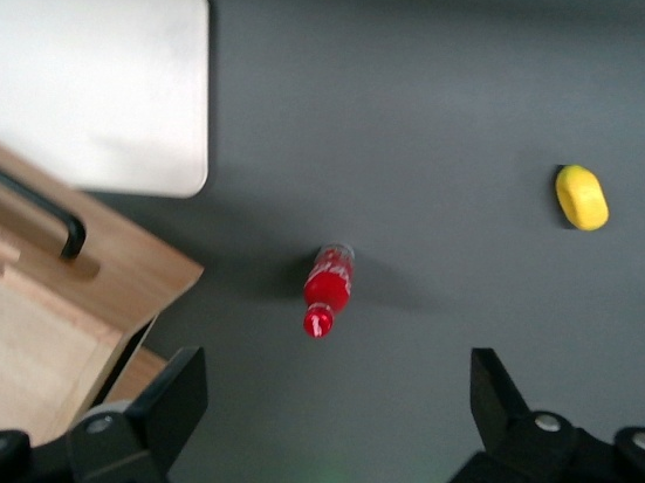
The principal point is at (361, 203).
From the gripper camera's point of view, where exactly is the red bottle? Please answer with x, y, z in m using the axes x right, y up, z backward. [-0.036, -0.088, -0.493]
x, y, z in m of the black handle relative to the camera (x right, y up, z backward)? [-0.217, -0.021, -0.341]
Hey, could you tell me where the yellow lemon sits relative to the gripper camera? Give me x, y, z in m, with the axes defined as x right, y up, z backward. [0.269, 0.009, -0.549]
